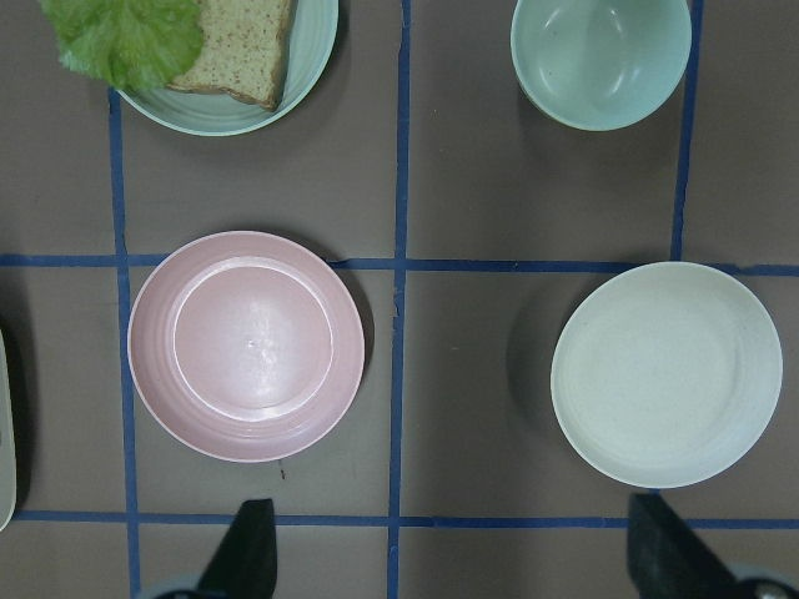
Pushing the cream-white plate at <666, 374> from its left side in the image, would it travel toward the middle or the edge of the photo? the edge
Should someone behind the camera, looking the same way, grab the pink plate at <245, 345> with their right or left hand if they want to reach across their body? right
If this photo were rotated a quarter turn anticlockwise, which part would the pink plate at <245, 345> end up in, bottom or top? bottom
